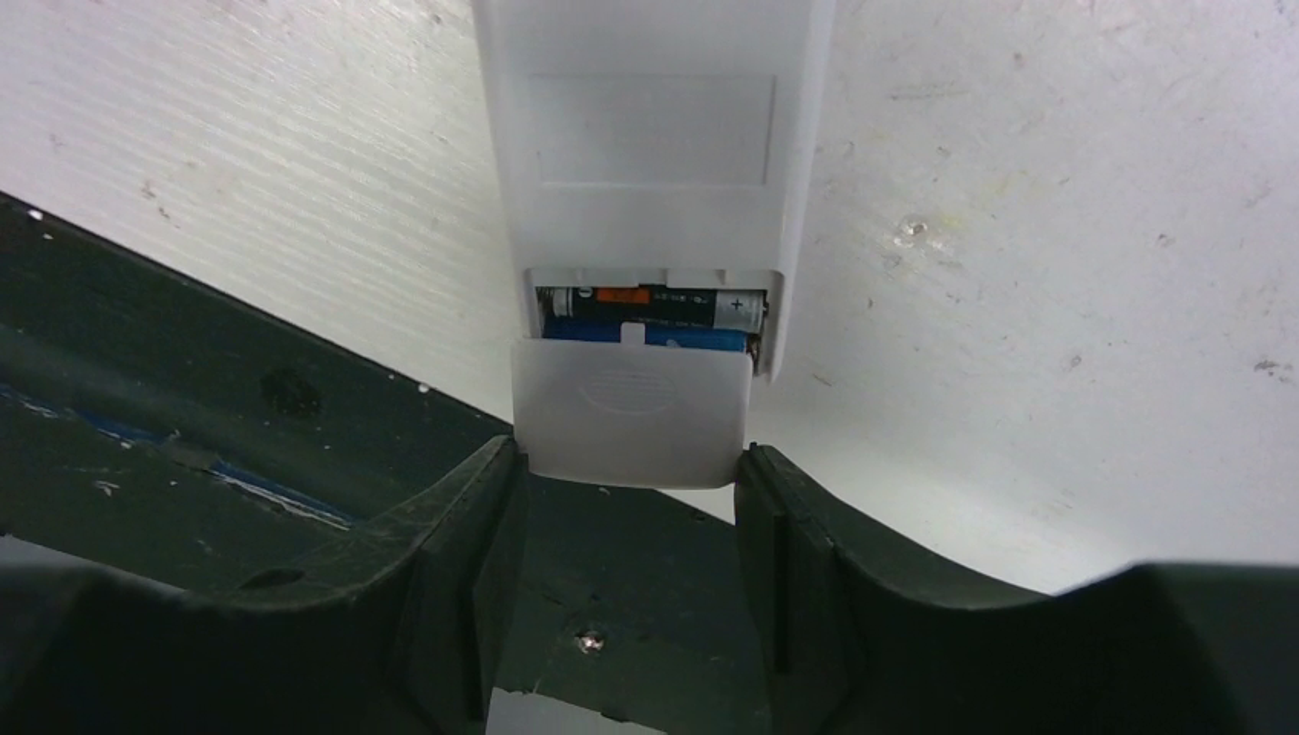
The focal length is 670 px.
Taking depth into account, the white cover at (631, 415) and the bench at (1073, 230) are 10 centimeters apart.
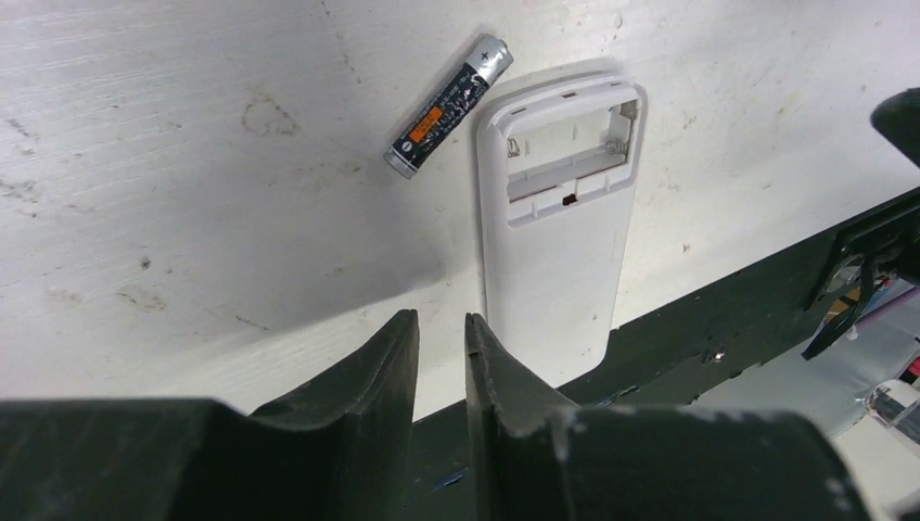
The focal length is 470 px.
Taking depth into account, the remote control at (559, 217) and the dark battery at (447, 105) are 5 centimeters apart.
